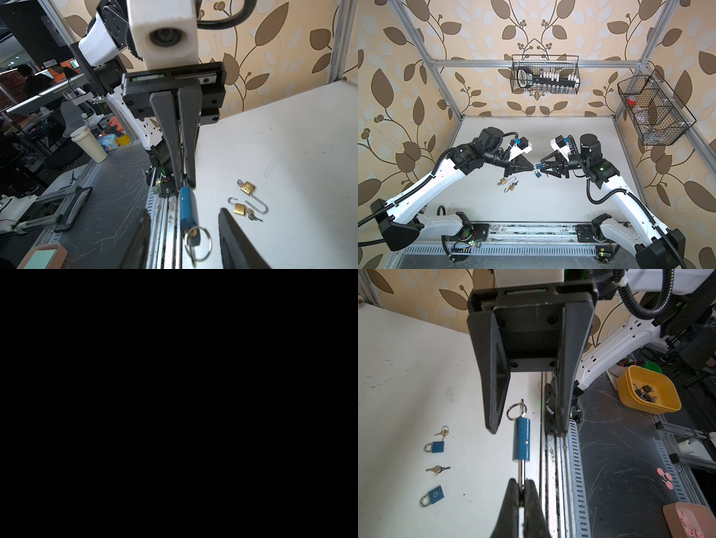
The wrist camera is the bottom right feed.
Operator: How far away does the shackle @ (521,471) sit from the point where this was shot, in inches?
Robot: 3.6 inches.
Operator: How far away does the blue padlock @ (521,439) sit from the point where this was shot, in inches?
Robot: 3.7 inches.
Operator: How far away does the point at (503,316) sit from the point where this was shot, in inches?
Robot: 4.4 inches.
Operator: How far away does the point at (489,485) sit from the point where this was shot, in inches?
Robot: 13.8 inches.
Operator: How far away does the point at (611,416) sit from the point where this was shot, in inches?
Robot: 24.3 inches.
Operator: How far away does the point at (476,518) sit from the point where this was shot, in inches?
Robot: 12.2 inches.
